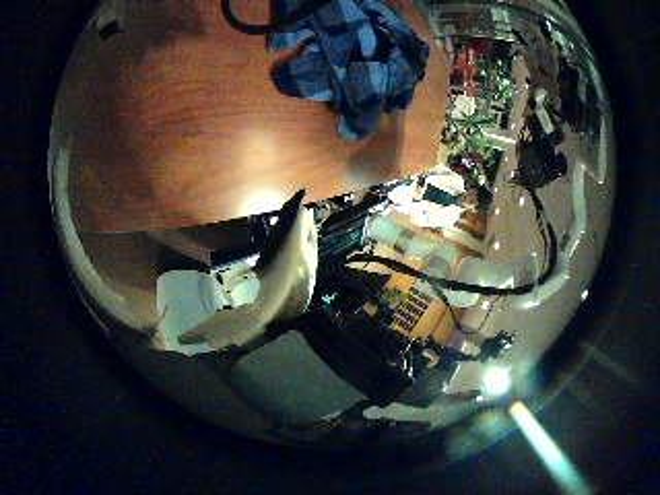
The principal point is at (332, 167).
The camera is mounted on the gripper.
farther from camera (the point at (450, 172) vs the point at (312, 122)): The point at (450, 172)
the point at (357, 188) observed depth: 34 centimeters
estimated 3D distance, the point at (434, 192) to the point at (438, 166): 29 centimeters
